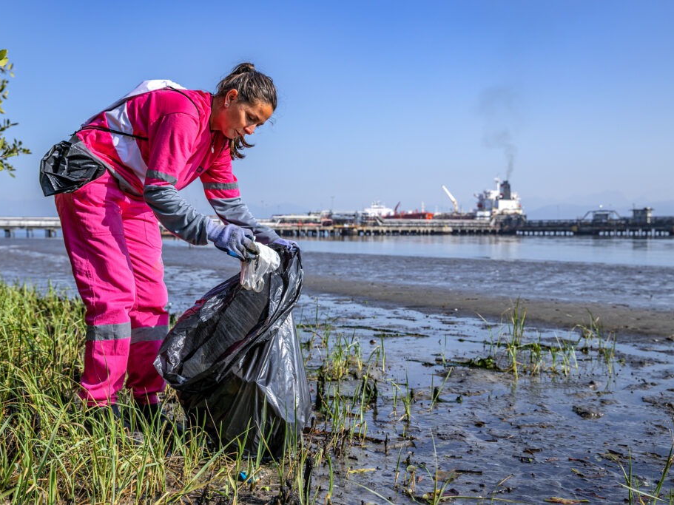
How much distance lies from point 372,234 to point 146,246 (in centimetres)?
6167

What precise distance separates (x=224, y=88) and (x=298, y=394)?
123 cm

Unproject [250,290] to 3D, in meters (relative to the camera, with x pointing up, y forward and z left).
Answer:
(-0.15, 2.35, 0.33)

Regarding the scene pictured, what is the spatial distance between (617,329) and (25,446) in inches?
208

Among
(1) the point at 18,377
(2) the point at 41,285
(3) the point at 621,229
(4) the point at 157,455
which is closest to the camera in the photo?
(4) the point at 157,455

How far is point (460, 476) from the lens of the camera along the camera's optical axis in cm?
221

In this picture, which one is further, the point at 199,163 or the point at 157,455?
the point at 199,163

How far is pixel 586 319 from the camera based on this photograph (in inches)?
252

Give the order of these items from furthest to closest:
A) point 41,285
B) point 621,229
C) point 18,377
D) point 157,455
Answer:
point 621,229 > point 41,285 > point 18,377 > point 157,455

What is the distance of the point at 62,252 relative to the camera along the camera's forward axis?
21.3 metres

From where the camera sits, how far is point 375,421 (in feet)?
9.30

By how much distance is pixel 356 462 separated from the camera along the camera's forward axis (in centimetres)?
232

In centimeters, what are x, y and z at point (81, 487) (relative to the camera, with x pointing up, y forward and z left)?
(-70, 179, 76)

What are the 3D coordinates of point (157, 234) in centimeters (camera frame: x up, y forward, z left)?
(8, 272, 81)

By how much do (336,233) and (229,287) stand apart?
6302 cm

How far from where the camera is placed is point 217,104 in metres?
2.43

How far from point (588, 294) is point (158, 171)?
7.85 meters

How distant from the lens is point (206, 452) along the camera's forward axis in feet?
7.49

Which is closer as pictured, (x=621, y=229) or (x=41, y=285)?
(x=41, y=285)

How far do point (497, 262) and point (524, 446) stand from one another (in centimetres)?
1371

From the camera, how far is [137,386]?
262 centimetres

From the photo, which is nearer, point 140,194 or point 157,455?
point 157,455

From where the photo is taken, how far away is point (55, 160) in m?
2.37
